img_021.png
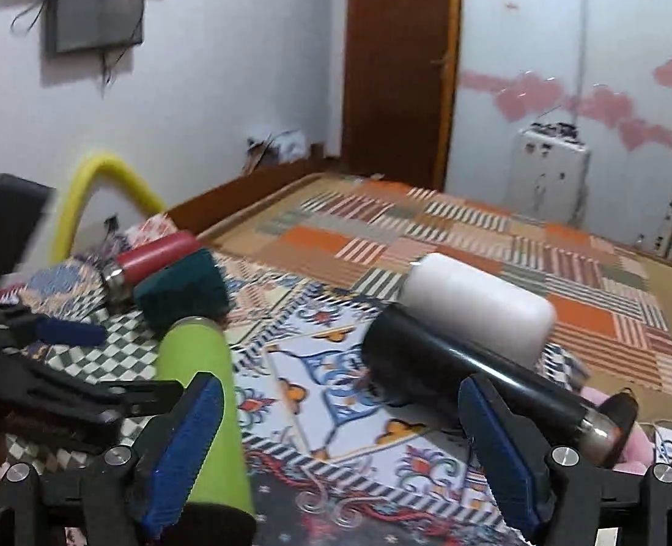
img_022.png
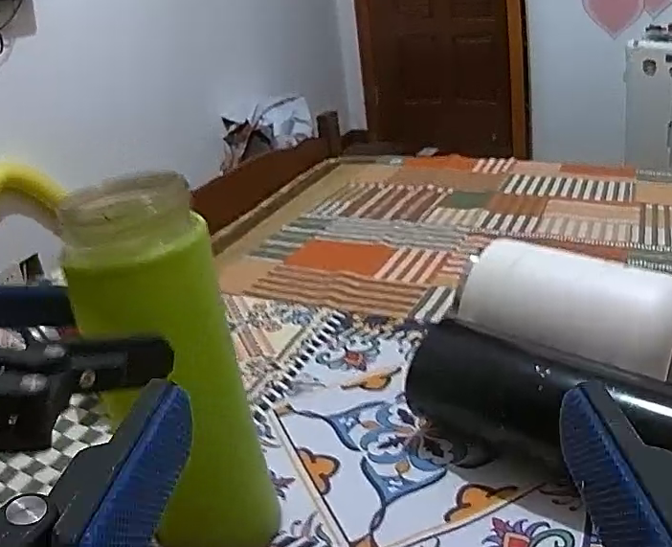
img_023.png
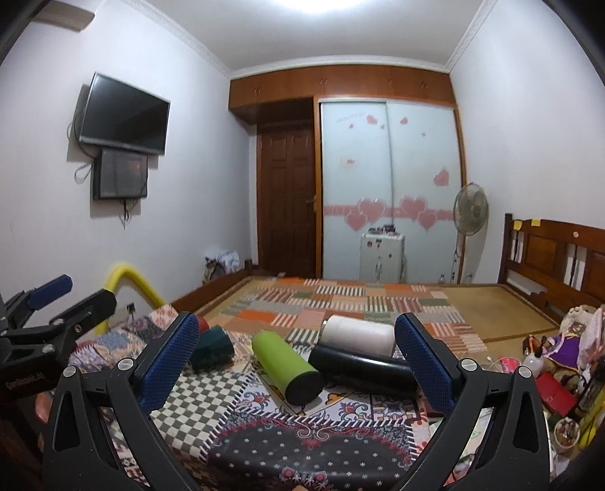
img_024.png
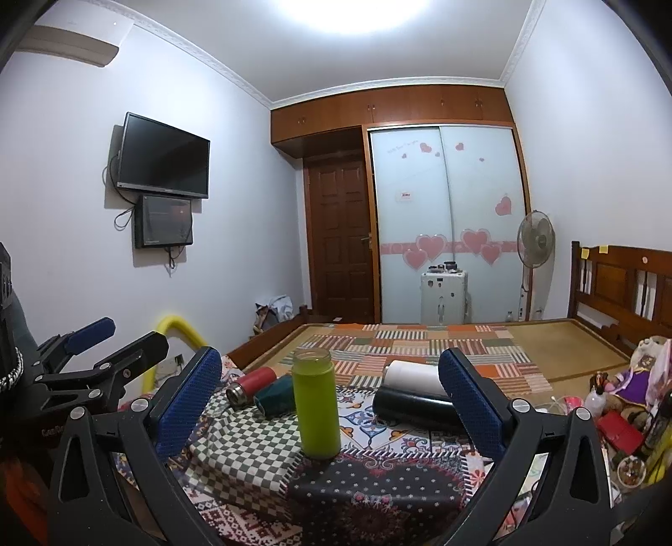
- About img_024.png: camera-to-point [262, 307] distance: 222.9 cm
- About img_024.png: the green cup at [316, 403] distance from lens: 32.8 cm
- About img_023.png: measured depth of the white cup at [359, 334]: 37.7 cm
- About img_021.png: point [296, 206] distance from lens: 120.1 cm
